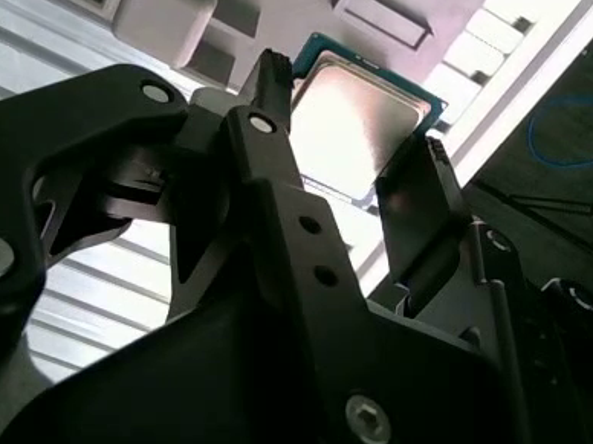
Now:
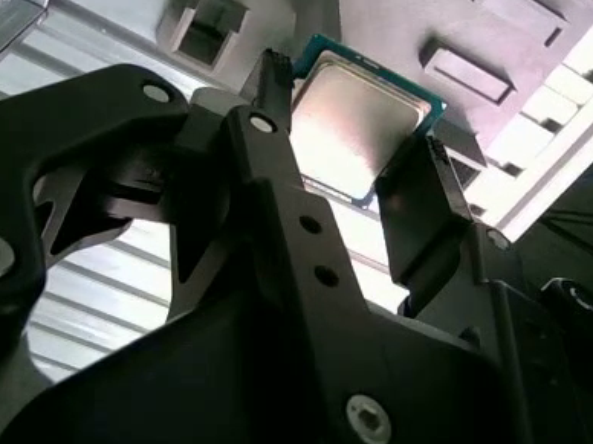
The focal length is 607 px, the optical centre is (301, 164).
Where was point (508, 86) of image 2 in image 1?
[424, 30]
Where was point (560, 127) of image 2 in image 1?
[487, 78]
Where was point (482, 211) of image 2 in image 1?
hidden
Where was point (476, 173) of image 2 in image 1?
hidden
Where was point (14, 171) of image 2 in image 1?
on the gripper
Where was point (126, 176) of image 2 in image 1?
on the gripper
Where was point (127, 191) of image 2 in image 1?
on the gripper
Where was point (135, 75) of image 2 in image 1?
on the gripper
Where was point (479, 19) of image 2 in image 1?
out of view
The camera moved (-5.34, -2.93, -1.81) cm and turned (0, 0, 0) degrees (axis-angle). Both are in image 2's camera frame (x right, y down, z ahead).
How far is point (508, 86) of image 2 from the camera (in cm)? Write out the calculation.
Same point in image 1: (424, 30)
Lens distortion: small
Corrected for the turn = (424, 30) rotated by (0, 0, 0) degrees = (424, 30)
Shift in x = 424 - 508 = -84 px
Pixels from centre = 424 - 301 = 123 px
Depth = (focal length × move right - pixels from centre × move ahead) / shift = (607 × (-5.34) - 123 × (-1.81)) / (-84) = (-3241.38 - (-222.63)) / (-84) = -3018.75 / (-84) = 35.9 cm
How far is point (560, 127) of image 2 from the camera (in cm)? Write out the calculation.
Same point in image 1: (487, 78)
Lens distortion: small
Corrected for the turn = (487, 78) rotated by (0, 0, 0) degrees = (487, 78)
Shift in x = 487 - 560 = -73 px
Pixels from centre = 487 - 301 = 186 px
Depth = (focal length × move right - pixels from centre × move ahead) / shift = (607 × (-5.34) - 186 × (-1.81)) / (-73) = (-3241.38 - (-336.66)) / (-73) = -2904.72 / (-73) = 39.8 cm
